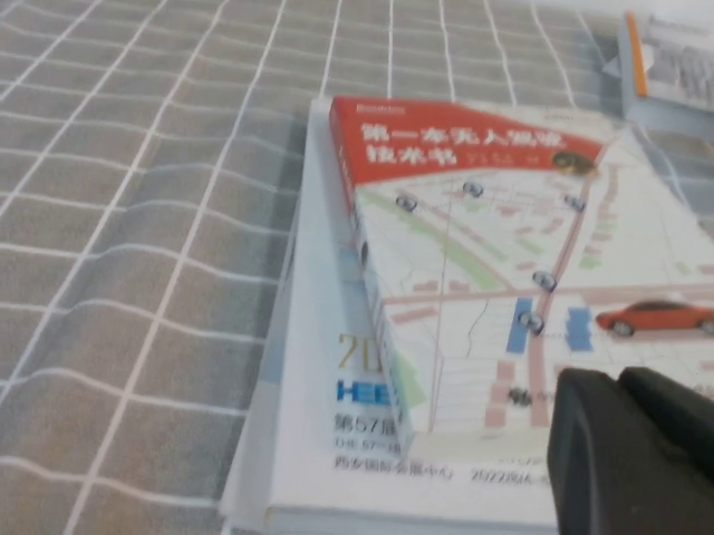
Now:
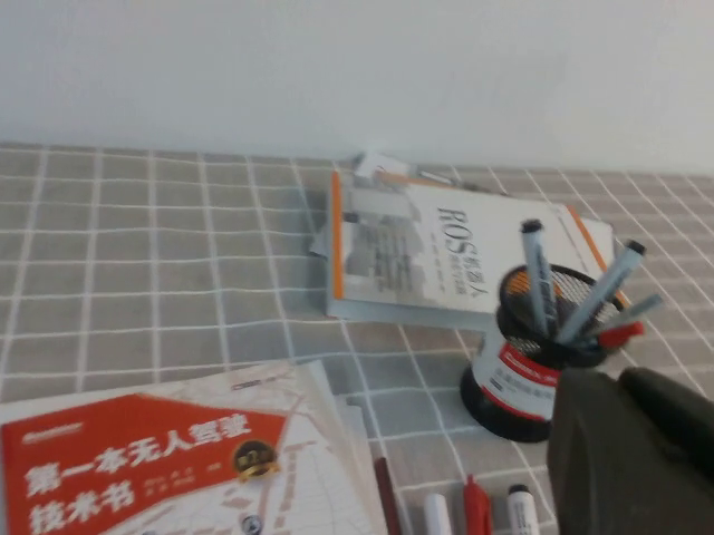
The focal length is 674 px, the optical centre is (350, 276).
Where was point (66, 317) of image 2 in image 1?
[372, 73]
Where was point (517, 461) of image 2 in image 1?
out of view
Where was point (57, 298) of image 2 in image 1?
[363, 61]
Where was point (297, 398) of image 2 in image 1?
[613, 136]
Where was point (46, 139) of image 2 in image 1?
out of view
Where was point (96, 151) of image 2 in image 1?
out of view
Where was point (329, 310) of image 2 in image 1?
[627, 114]
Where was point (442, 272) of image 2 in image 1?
out of view
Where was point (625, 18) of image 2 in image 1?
out of view
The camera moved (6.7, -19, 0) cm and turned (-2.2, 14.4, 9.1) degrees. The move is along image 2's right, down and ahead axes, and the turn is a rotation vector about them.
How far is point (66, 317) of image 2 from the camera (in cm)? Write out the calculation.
Match in image 1: (372, 73)
Lens distortion: small
Without the rotation = (372, 73) rotated by (2.2, -14.4, -9.1) degrees = (164, 51)
Disparity in y = 51 - 317 = -266 px
Pixels from centre = 51 - 276 = -225 px
Depth = (focal length × move down - pixels from centre × move ahead) / disparity = (674 × (-19) - (-225) × 0) / (-266) = (-12806 - 0) / (-266) = -12806 / (-266) = 48.1 cm
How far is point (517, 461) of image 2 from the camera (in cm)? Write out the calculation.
Match in image 1: out of view, so can't triangulate
Depth ≈ 45.7 cm
